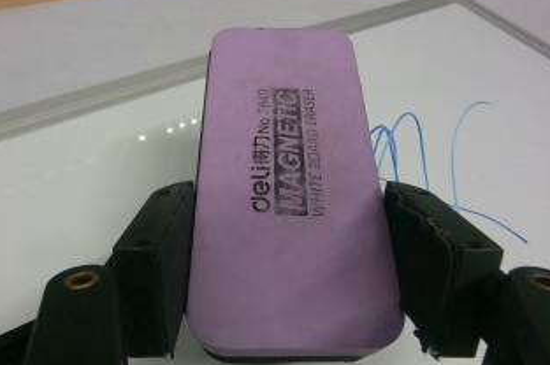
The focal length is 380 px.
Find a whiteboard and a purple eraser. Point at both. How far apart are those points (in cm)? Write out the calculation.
Whiteboard: at (13, 211), depth ≈ 15.4 cm
Purple eraser: at (292, 286), depth ≈ 8.4 cm
Offset in the image plane ≈ 10.7 cm
Depth offset = 15.4 - 8.4 = 7.0 cm
Straight-line distance = √(offset in the image plane² + depth offset²) = √(10.7² + 7.0²) = 12.8 cm
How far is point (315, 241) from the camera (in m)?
0.089
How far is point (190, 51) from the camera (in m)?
0.244
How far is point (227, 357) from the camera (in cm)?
8.1
